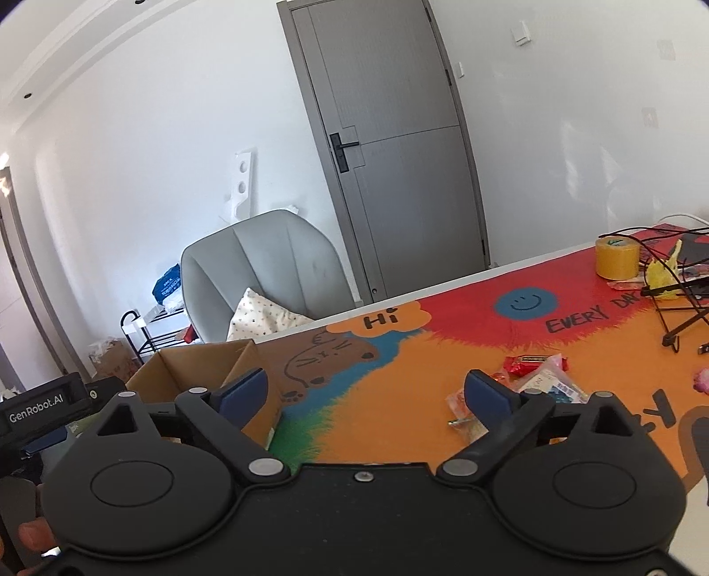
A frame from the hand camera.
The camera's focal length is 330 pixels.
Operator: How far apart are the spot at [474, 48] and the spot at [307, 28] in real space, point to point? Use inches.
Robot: 36.9in
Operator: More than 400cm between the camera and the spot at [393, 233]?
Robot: no
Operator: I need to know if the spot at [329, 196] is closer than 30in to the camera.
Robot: no
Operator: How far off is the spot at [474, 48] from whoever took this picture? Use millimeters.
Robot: 1216mm
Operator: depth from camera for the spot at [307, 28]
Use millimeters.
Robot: 1422mm
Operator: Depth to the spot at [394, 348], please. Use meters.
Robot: 0.429m
